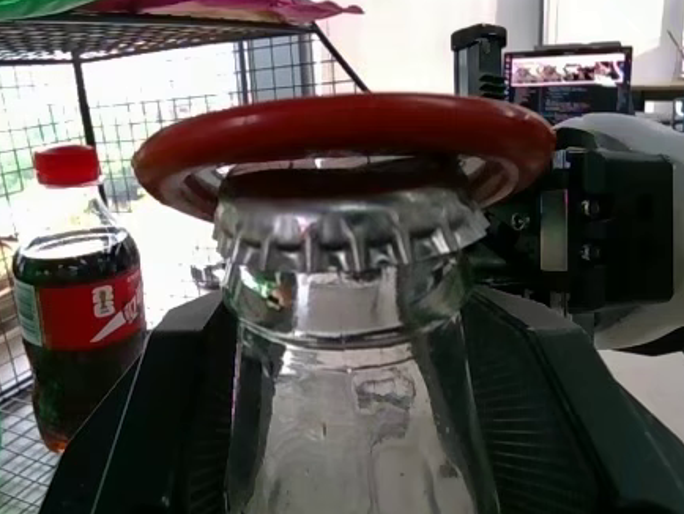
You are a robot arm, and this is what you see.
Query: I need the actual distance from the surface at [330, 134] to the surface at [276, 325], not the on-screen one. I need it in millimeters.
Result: 26
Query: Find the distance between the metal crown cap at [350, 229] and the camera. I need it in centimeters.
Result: 7.0
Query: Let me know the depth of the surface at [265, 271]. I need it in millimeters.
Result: 75
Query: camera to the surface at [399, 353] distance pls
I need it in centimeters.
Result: 7.9
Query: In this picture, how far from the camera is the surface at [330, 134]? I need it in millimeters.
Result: 63
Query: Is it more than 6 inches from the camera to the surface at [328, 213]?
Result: no
